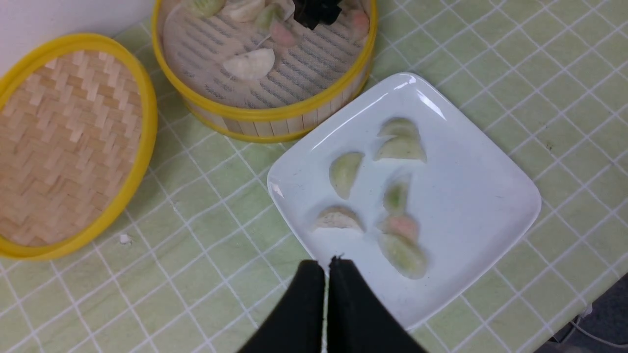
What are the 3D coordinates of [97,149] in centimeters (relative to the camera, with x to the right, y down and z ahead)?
(-24.2, -3.6, 49.3)

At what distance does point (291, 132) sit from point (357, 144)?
0.258 ft

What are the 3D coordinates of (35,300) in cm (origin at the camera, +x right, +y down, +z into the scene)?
(-29.9, 12.7, 47.3)

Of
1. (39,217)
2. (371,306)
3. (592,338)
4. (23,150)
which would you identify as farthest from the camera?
(592,338)

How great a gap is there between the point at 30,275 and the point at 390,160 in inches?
16.37

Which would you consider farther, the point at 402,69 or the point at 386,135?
the point at 402,69

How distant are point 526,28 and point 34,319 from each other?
665mm

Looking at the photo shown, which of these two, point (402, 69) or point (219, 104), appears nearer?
point (219, 104)

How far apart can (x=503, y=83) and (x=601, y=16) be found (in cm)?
16.7

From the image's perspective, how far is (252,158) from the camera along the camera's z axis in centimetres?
51.9

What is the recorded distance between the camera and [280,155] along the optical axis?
20.39 inches

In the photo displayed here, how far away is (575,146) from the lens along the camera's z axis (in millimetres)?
513

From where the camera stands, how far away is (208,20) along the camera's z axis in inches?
21.32

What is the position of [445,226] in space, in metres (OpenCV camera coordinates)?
(0.141, 0.049, 0.483)

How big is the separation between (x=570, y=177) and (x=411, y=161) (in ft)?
0.585

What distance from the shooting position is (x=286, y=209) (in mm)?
481

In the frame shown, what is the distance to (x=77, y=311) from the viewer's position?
46.8cm

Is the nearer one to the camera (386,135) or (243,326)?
(243,326)

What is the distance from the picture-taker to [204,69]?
50.9 centimetres

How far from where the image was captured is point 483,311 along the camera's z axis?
1.503ft

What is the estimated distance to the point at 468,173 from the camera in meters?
0.501

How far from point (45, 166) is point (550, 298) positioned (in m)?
0.571

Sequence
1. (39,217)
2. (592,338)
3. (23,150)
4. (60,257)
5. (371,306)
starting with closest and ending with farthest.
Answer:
(371,306), (60,257), (39,217), (23,150), (592,338)
